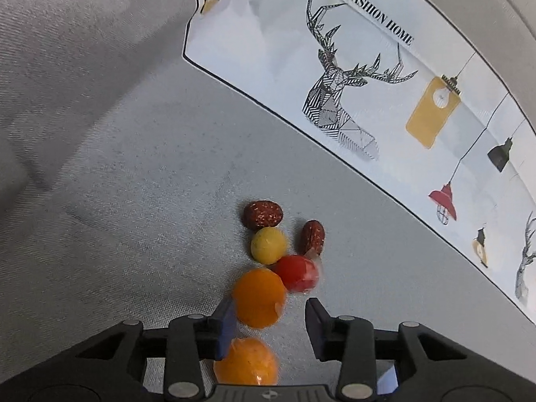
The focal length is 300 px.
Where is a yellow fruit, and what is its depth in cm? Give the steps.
Location: (268, 245)
Edge pixels: (252, 257), (283, 233)
Apparent size = sqrt((283 - 252)^2 + (257 - 233)^2) = 39 px
Real size: about 2.9 cm
Depth = focal length * real size / apparent size = 300 * 2.9 / 39 = 22.3 cm
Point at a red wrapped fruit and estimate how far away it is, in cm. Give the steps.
Location: (297, 271)
Edge pixels: (292, 254), (303, 293)
Apparent size = sqrt((303 - 292)^2 + (293 - 254)^2) = 41 px
Real size: about 3.0 cm
Depth = focal length * real size / apparent size = 300 * 3.0 / 41 = 22.0 cm
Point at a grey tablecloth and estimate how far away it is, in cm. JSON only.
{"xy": [122, 166], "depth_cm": 19.7}
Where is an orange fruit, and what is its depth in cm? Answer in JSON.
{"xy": [259, 297], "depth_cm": 18.3}
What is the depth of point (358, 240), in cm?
29.4
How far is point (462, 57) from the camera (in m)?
0.328
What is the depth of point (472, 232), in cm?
44.9
